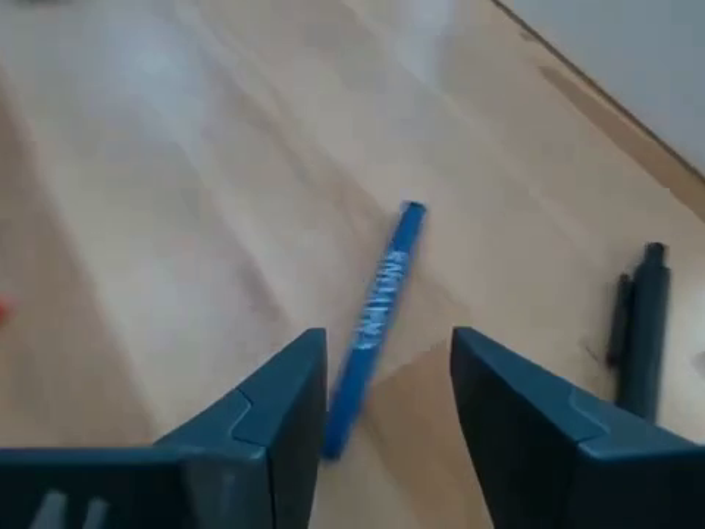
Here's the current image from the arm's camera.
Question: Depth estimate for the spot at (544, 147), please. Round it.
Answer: 0.17 m

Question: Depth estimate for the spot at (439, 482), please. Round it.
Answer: 0.12 m

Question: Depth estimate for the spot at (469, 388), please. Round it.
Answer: 0.09 m

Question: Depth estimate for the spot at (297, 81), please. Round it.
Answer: 0.18 m

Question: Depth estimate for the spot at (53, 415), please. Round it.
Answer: 0.12 m

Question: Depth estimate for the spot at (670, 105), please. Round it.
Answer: 0.16 m

